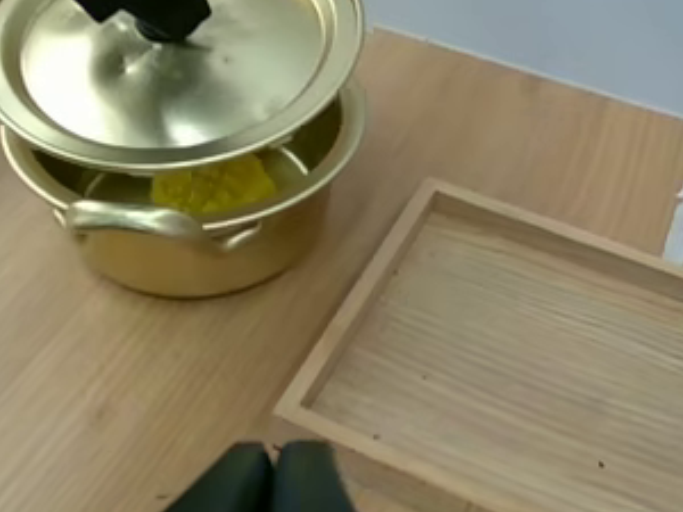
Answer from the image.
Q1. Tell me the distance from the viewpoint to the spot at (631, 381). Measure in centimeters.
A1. 38.5 centimeters

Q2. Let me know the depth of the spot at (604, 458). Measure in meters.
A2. 0.359 meters

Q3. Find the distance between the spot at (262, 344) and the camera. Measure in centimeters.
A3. 40.7 centimeters

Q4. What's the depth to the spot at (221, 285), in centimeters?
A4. 41.2 centimeters

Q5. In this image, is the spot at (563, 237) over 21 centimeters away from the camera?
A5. yes

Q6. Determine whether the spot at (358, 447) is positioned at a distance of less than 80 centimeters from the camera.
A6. yes

